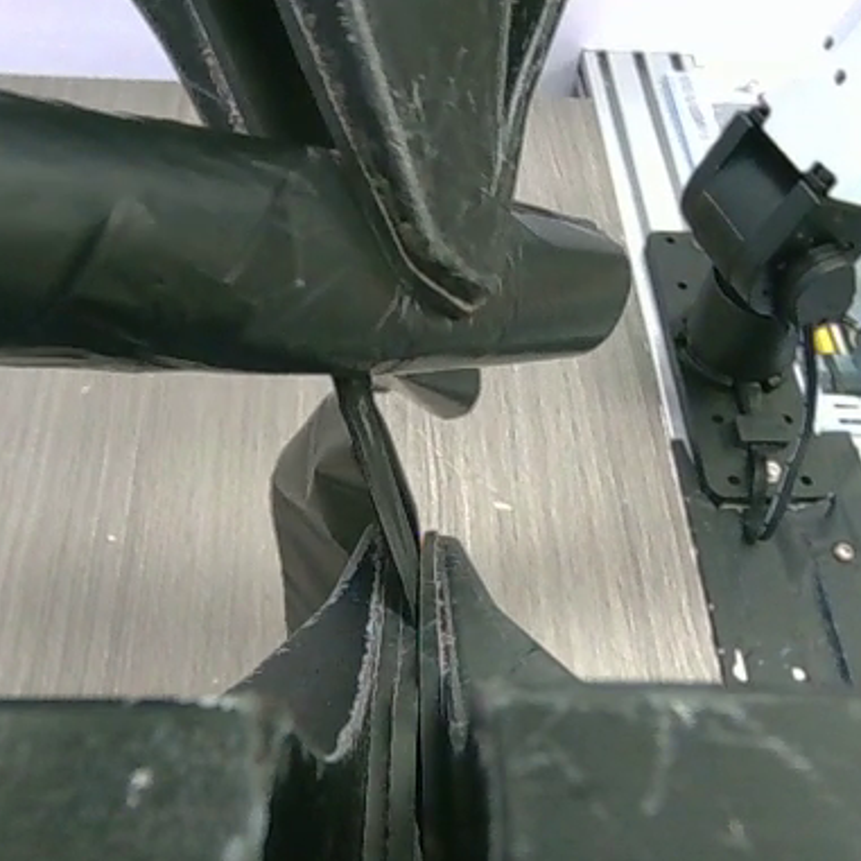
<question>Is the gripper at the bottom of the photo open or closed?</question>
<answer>Closed, or very nearly so.</answer>
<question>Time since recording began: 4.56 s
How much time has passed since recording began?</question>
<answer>4.56 seconds have passed since recording began.</answer>
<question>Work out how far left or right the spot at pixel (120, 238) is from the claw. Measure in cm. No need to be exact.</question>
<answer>Left by 2 cm</answer>
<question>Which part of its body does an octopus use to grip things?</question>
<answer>An octopus grips things with the suckers on its arms.</answer>
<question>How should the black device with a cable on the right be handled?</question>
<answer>Gently, without tugging its cable.</answer>
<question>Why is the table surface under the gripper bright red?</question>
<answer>It isn't red; it's greyish-brown with a wood-like grain.</answer>
